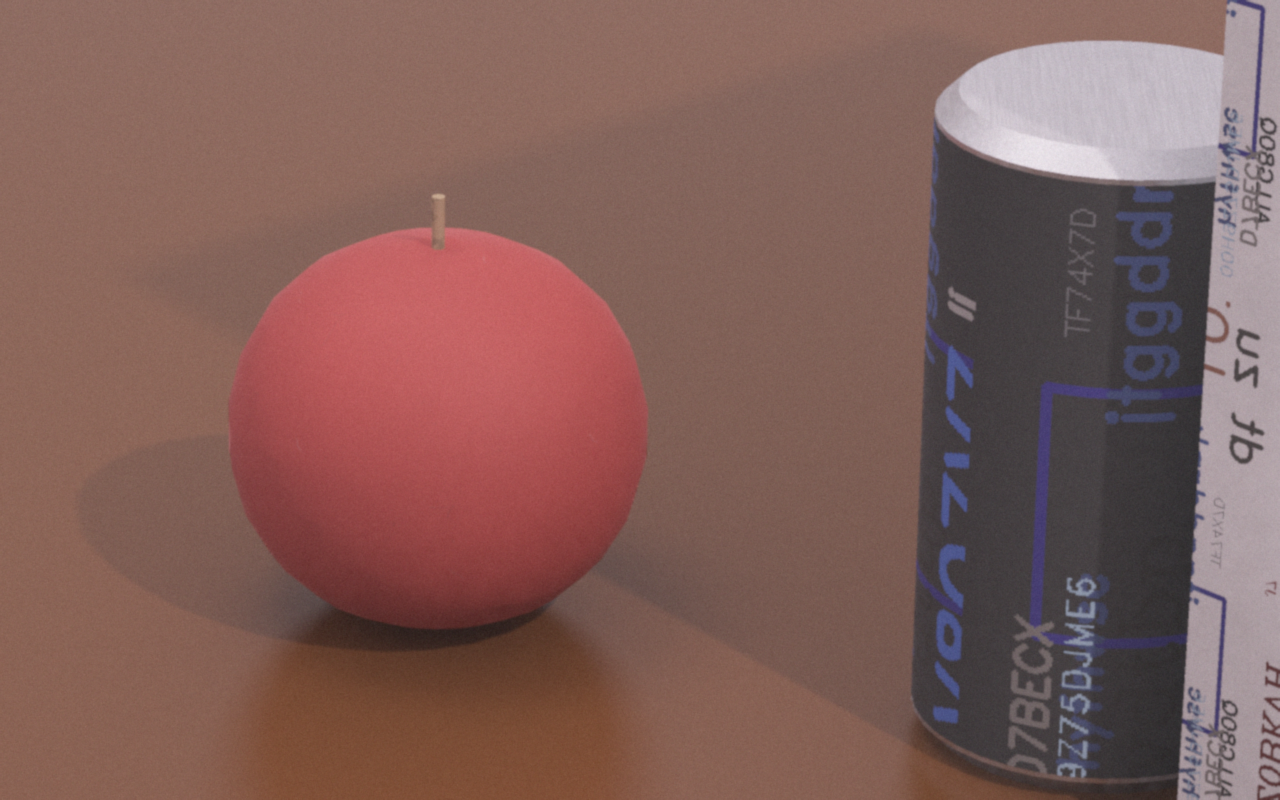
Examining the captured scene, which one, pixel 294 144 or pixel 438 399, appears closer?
pixel 438 399

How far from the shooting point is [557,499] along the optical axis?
0.957m

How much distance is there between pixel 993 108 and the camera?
35.51 inches

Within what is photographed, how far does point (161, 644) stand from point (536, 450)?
0.085 meters

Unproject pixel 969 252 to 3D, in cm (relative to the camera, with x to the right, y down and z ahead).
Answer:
(5.7, -2.6, 90.2)

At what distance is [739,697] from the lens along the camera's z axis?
964mm

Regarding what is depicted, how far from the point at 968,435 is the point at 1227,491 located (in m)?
0.055

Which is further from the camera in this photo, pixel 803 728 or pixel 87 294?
pixel 87 294

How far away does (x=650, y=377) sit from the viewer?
110.8cm

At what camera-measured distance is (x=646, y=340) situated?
1.127 metres

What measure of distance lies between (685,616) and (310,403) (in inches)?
3.58

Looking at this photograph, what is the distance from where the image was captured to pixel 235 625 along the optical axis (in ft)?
3.248

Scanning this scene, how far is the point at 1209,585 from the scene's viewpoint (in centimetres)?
88.7

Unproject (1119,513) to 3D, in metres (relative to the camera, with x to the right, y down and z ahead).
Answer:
(0.083, 0.020, 0.905)

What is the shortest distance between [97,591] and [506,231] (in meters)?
0.212

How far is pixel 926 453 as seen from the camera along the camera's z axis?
0.930m

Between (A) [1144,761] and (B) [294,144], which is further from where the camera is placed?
(B) [294,144]
